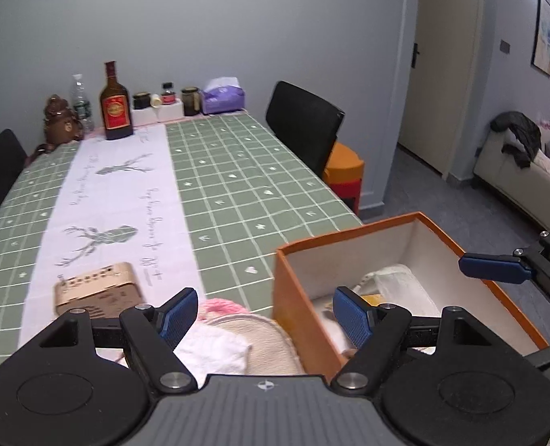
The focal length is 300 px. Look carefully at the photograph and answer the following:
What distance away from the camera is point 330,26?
1.03 m

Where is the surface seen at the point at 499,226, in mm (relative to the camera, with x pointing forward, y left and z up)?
(1786, -1672, -32)

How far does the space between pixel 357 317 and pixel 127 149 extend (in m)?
0.83

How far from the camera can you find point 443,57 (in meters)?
1.96

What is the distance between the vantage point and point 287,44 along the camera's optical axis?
1.02m

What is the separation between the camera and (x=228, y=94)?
973 mm

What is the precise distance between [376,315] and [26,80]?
118.7 centimetres

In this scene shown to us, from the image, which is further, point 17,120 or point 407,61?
point 407,61

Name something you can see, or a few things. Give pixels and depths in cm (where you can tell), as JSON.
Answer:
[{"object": "purple tissue pack", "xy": [222, 99], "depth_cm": 97.0}, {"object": "white table runner", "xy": [118, 194], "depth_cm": 57.6}, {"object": "white mesh bag", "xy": [405, 288]}, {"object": "wooden speaker box", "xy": [98, 288], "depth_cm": 29.4}, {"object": "orange stool", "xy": [344, 169], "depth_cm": 107.1}, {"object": "orange box", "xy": [356, 230], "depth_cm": 33.8}]

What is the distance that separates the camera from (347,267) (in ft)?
1.22

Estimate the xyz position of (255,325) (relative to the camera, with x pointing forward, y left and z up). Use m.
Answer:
(0.306, 0.021, -0.108)

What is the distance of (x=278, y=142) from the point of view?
797 millimetres

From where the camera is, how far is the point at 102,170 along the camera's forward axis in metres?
0.66

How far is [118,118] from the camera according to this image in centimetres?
78.9

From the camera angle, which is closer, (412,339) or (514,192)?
(412,339)

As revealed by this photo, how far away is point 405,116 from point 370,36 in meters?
1.73

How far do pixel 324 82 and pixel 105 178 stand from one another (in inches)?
37.88

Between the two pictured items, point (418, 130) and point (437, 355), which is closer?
point (437, 355)
